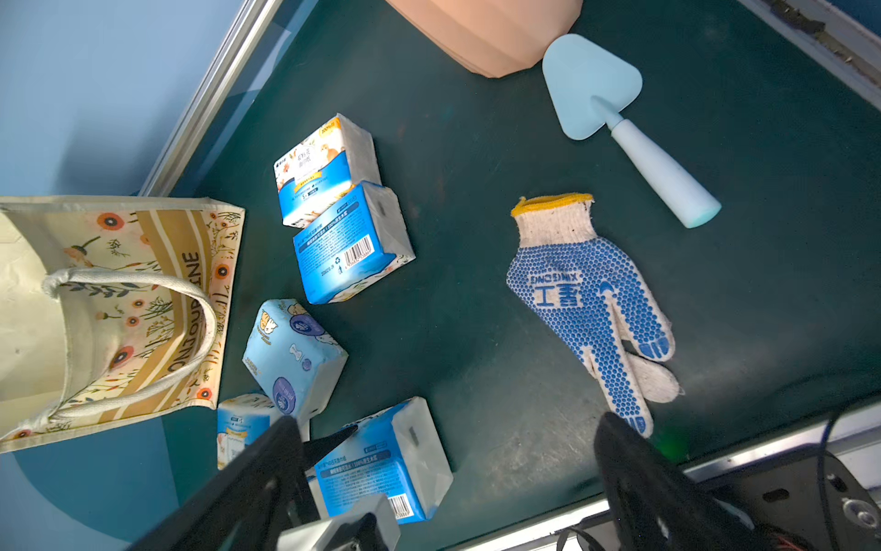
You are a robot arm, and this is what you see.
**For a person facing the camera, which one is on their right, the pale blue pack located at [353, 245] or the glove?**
The pale blue pack

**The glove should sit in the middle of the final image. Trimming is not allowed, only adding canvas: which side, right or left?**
Right

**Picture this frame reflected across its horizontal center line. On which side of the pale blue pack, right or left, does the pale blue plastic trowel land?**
Right

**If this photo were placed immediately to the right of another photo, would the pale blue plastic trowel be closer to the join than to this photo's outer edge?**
No

